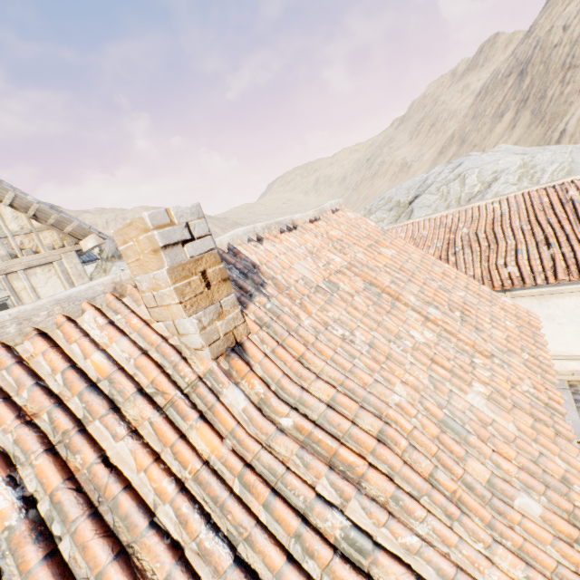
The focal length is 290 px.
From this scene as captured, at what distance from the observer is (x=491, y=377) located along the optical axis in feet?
11.1

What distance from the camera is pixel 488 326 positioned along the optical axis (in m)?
4.24

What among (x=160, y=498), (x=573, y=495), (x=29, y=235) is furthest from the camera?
(x=29, y=235)

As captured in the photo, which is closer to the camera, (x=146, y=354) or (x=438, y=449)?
(x=146, y=354)

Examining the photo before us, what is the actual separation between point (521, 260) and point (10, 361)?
884 cm

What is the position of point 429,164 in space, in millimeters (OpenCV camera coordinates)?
(30505, -27524, 63594)

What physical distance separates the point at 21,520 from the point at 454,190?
21.7m

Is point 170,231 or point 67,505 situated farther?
point 170,231

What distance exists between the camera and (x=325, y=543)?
5.28ft

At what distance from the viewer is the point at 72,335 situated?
208 centimetres

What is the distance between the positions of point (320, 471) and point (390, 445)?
27.0 inches

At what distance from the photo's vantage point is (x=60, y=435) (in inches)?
64.2

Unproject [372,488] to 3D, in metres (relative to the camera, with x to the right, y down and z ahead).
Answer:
(0.56, 1.35, 1.97)

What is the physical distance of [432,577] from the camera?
5.56 ft

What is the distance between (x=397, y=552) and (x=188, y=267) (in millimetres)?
2302

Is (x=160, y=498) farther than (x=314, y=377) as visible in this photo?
No

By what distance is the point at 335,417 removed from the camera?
7.34 feet

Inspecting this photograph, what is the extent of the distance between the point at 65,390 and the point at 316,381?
1.76 metres

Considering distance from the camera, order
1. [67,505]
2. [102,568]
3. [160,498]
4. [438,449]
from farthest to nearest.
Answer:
[438,449] → [160,498] → [67,505] → [102,568]

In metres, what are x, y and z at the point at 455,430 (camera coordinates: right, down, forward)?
(1.46, 1.24, 2.56)

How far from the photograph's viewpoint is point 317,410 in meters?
2.26

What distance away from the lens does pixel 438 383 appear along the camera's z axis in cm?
296

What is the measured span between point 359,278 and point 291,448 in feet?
8.53
